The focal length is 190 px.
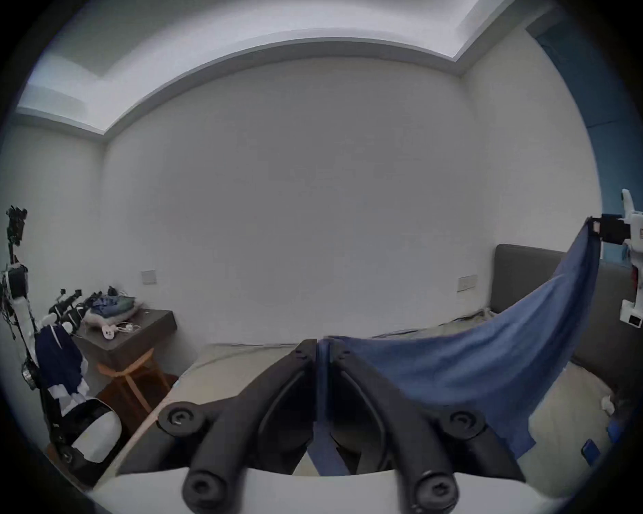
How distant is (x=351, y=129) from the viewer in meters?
0.925

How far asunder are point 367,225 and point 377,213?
0.294 feet

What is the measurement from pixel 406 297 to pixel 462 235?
1.767ft

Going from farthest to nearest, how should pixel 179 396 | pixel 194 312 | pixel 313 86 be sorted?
1. pixel 194 312
2. pixel 313 86
3. pixel 179 396

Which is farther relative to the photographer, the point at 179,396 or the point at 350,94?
the point at 350,94

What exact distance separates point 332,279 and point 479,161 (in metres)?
1.275

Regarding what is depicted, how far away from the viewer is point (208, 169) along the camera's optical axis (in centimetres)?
95.3

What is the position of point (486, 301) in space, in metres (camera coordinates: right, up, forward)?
(1.219, -0.329, 1.073)

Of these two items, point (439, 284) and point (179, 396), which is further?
point (439, 284)

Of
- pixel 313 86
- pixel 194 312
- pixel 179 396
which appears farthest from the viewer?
pixel 194 312

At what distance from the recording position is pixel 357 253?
1.024 meters

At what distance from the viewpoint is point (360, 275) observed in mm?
1041

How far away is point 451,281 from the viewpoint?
41.39 inches

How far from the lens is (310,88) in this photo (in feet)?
2.882

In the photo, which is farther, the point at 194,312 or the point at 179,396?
the point at 194,312

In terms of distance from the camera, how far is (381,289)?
105.4 centimetres

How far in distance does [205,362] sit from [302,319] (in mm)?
639

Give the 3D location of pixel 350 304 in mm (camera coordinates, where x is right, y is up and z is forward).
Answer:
(160, -264, 1065)

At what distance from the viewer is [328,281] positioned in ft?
3.429

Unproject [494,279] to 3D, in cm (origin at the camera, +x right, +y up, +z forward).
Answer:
(122.7, -15.8, 101.9)

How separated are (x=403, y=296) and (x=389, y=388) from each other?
3.656 feet

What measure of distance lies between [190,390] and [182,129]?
1.549 metres

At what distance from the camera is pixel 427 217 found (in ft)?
3.264
